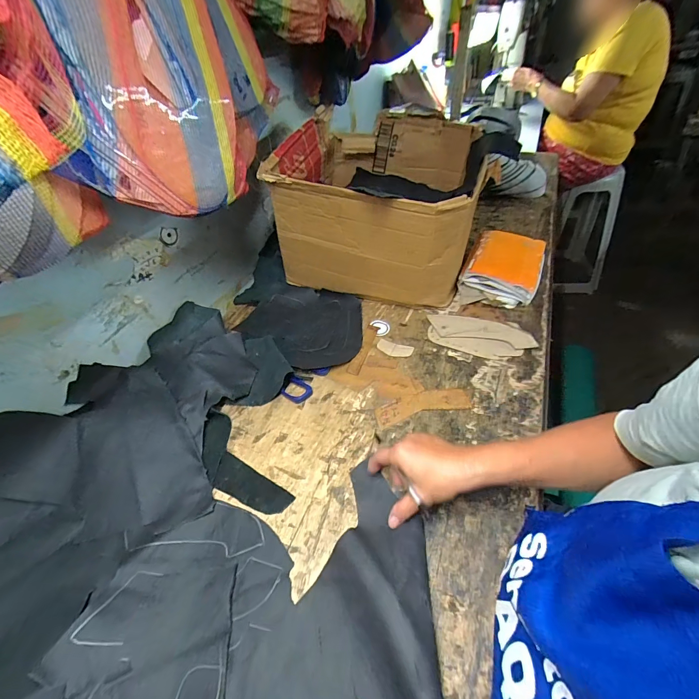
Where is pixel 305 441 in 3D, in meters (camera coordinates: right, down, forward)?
(-0.064, 0.133, 0.487)

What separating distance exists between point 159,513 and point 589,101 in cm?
176.2

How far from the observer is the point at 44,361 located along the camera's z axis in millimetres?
455

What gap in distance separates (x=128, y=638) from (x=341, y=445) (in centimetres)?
29.1

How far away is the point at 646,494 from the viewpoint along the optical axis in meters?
0.229

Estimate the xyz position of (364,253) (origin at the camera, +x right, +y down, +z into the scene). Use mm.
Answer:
(26, -168, 589)

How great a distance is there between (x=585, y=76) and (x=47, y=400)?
178.1 cm

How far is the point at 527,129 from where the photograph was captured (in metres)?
1.506

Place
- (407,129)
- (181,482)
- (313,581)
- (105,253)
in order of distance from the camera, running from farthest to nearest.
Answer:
(407,129), (105,253), (181,482), (313,581)

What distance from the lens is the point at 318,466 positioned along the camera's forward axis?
1.504 feet

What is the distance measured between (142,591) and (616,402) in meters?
1.723

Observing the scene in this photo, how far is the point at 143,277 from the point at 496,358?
0.598m

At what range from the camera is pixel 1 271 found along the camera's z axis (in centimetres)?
31.9

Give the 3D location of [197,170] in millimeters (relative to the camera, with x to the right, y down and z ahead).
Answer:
(-190, -225, 424)

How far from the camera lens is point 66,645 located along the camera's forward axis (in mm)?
314

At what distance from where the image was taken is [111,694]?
0.992 feet

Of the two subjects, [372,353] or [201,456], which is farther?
[372,353]

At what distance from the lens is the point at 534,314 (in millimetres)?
627

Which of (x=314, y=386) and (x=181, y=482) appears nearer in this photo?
(x=181, y=482)

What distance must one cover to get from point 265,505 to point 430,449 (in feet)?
0.721

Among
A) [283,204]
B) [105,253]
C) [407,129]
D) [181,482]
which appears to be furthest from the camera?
[407,129]

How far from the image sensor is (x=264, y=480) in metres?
0.451

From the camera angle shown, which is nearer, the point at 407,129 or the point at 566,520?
the point at 566,520
